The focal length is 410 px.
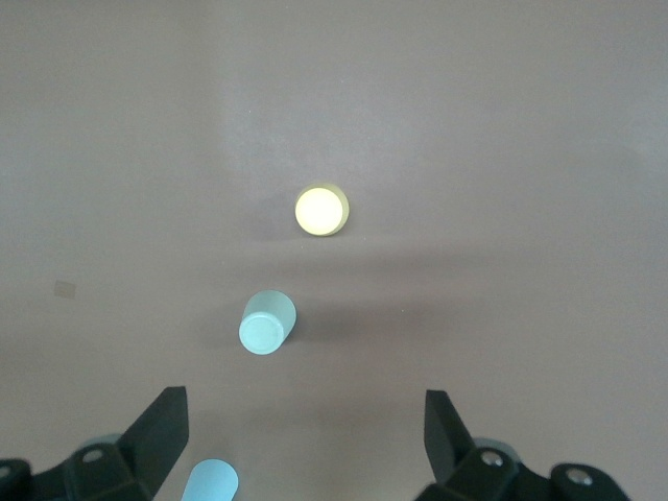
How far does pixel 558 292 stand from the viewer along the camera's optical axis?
581 millimetres

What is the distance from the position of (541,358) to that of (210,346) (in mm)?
491

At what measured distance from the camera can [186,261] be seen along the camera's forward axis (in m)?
0.579

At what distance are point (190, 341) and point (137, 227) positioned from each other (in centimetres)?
18.3

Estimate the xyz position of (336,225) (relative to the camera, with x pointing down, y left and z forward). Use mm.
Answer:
(-32, 0, 491)

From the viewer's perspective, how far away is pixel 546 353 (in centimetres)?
59.4

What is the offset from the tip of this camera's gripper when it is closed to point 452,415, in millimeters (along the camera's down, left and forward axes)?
(-8, -47, -37)

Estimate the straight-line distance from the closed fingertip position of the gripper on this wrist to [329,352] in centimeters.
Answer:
44.2

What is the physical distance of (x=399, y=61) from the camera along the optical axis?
53.8 cm

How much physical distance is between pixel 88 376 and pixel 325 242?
0.412 m

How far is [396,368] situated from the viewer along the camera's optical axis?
0.599m

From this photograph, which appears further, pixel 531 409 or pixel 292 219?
pixel 531 409

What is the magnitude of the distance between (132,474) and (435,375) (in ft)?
1.774

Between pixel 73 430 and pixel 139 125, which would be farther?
pixel 73 430

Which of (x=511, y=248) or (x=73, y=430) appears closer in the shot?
(x=511, y=248)

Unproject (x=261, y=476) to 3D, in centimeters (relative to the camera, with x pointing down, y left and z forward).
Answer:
(35.0, 11.7, 62.5)

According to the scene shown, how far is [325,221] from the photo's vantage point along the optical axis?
0.489 m

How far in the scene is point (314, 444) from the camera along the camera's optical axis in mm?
617

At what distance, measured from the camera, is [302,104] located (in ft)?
1.794

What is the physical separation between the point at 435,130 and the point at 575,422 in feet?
1.593

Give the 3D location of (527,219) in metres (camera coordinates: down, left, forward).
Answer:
(-0.046, -0.269, 0.567)

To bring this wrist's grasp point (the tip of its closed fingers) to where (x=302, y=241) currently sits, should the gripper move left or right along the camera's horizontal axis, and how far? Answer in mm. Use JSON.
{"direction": "left", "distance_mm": 38}

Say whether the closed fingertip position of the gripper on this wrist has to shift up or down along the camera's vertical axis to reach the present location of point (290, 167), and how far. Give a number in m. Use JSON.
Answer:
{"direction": "up", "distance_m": 0.177}

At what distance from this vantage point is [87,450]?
0.135 m

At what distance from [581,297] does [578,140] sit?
0.734 ft
